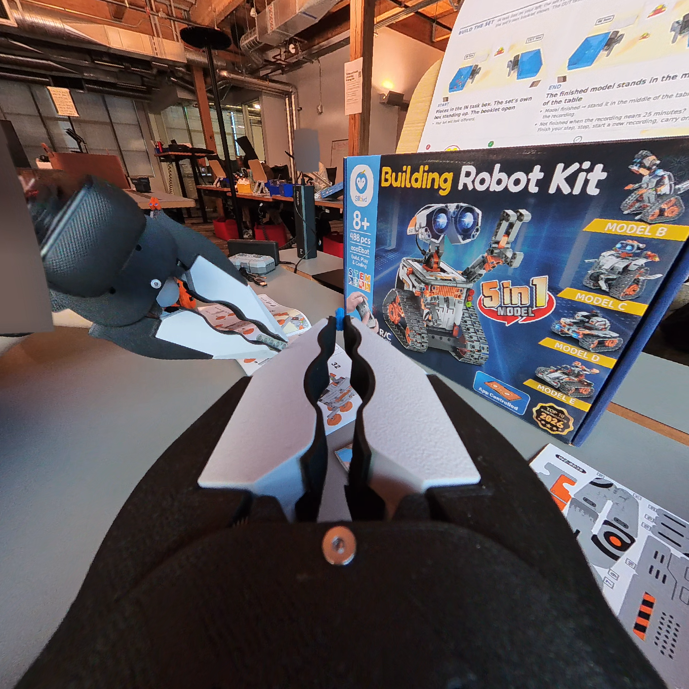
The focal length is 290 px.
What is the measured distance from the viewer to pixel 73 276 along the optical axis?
3.98 inches

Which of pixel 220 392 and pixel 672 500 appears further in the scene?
pixel 220 392

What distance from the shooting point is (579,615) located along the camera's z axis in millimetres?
45

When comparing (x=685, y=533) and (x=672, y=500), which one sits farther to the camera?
(x=672, y=500)

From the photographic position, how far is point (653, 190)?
168 mm

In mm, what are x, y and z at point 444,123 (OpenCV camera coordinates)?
(131, -289, 379)

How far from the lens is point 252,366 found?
1.139ft

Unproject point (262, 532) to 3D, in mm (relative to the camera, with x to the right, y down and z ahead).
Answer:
(-15, 34, 52)

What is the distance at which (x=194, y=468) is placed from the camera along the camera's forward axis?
67 millimetres

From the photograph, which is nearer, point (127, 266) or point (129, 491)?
point (127, 266)

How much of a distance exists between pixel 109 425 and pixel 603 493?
0.418 meters

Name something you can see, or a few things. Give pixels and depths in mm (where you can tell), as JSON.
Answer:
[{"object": "small blue pin", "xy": [339, 317]}, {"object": "booklet", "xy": [337, 406], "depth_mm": 295}, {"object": "sticker sheet", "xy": [630, 533], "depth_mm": 191}, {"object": "large blue robot kit box", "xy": [522, 290], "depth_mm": 240}]

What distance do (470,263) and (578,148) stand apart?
102 millimetres

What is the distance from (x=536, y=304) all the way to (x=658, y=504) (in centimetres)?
16.7

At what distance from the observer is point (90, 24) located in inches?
172.54

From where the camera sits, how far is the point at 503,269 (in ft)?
0.807

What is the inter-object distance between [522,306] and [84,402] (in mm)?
434

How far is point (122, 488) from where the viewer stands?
0.218 meters
